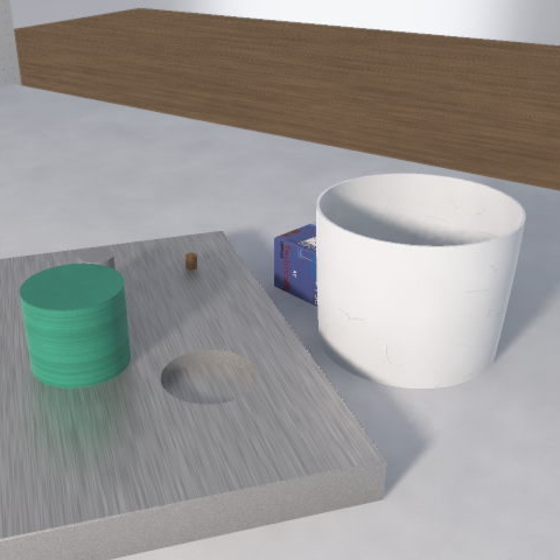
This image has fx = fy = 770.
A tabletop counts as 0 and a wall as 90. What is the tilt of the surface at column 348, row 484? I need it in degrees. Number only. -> 90
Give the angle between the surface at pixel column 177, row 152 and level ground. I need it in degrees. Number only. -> 0
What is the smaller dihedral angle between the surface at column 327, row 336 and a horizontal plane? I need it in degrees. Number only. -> 86
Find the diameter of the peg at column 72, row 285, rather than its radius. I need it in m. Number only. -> 0.041
